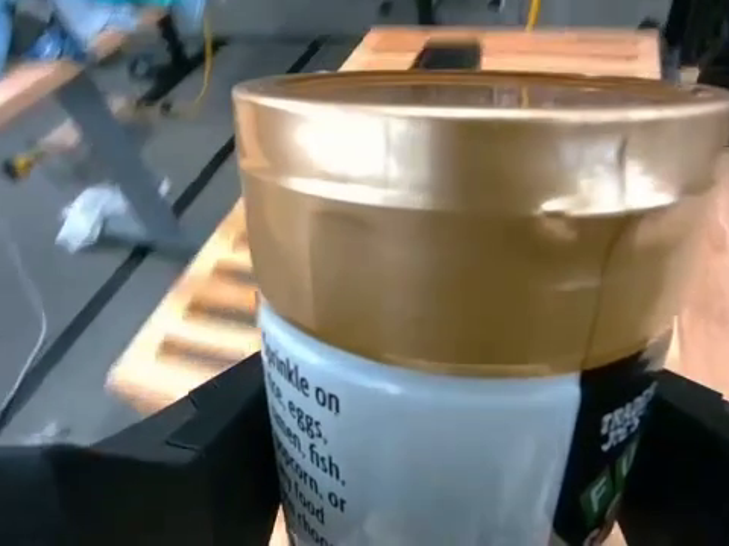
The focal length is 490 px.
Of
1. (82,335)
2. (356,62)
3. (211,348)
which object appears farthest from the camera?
(82,335)

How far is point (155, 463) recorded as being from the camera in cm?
5.3

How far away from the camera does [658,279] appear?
51mm

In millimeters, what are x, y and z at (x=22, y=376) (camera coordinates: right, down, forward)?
(-968, 295, 1420)

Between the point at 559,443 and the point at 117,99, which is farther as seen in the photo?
the point at 117,99

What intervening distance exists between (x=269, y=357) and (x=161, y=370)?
0.196 m

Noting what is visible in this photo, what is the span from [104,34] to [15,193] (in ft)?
4.877

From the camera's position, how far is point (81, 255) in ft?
5.713

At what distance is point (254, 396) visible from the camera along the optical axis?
75mm

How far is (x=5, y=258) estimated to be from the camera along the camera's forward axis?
70.68 inches

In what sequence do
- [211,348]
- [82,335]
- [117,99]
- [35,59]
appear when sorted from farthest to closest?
[117,99]
[82,335]
[35,59]
[211,348]

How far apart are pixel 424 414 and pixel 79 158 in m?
2.409

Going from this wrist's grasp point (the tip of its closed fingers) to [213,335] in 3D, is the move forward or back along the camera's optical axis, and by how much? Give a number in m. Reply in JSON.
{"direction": "forward", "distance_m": 0.140}

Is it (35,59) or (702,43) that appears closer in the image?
(702,43)

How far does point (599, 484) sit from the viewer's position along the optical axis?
6.0 centimetres

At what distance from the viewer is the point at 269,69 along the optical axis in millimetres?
2456

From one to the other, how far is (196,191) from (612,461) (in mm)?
1922

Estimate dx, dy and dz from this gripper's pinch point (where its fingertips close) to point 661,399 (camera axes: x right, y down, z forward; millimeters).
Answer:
(29, -1, -38)

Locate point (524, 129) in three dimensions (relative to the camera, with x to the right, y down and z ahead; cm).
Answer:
(1.4, -1.2, 4.2)

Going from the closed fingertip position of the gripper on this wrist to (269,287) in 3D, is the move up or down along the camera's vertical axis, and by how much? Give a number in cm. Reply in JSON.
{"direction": "up", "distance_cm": 1.8}

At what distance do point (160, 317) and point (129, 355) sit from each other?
0.025 meters

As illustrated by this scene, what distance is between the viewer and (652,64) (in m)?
0.362

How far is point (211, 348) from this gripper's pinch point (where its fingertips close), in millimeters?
163

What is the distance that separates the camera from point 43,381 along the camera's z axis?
1400 mm

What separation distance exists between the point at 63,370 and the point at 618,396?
1641 mm

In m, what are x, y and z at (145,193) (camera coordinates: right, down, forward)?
(-0.665, -0.242, 1.520)

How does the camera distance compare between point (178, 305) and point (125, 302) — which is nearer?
point (178, 305)
